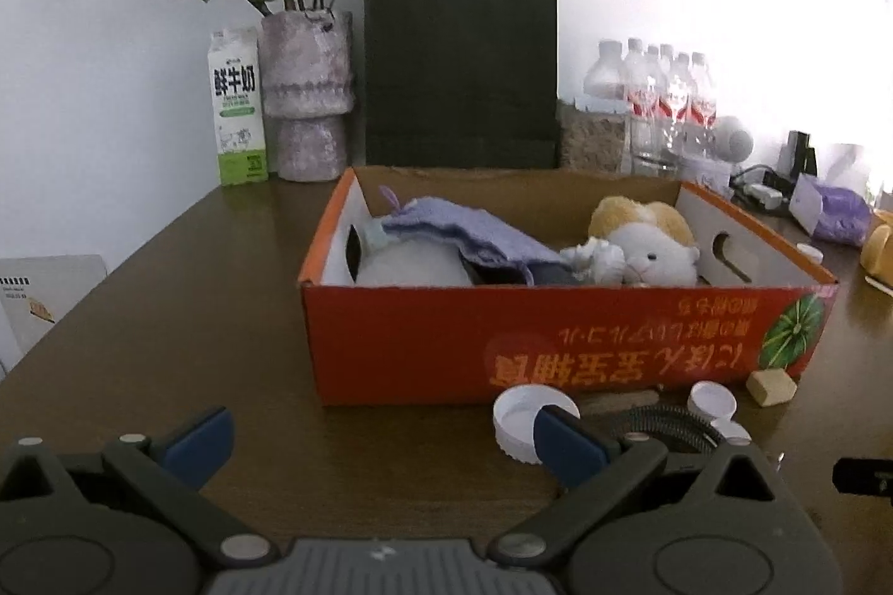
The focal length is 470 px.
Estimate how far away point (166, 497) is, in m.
0.07
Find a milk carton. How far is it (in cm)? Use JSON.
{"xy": [232, 49], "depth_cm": 58.1}
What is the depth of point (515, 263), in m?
0.25
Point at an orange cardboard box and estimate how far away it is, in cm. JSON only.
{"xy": [386, 345], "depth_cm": 21.7}
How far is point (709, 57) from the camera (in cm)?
58.8
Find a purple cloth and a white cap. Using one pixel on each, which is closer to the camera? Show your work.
Purple cloth: pixel (488, 242), depth ≈ 24.9 cm
White cap: pixel (516, 407), depth ≈ 21.7 cm
Depths: 21.7 < 24.9
Closer to the camera: white cap
